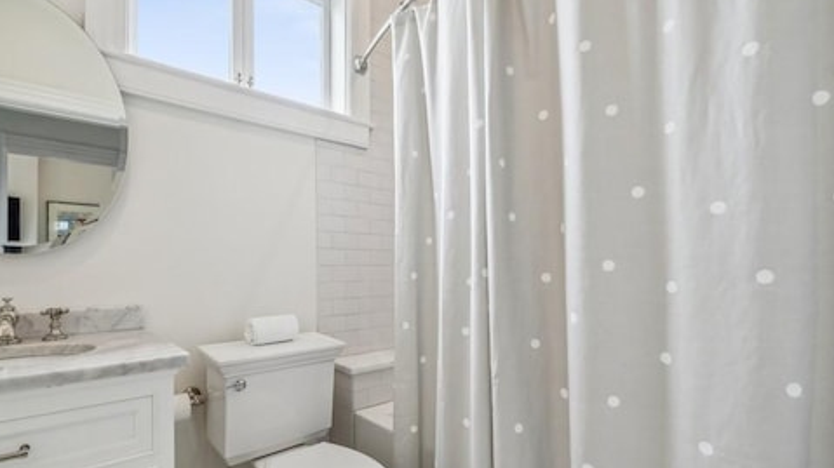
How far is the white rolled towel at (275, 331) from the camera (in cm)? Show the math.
Opposite edges: (244, 333), (299, 327)
Real size ≈ 20.5 cm
Size in pixels = sqrt((299 - 244)^2 + (333 - 327)^2) = 55 px
Focal length ≈ 390 px
Distance = focal length * real size / size in pixels = 390 * 20.5 / 55 = 145.4 cm
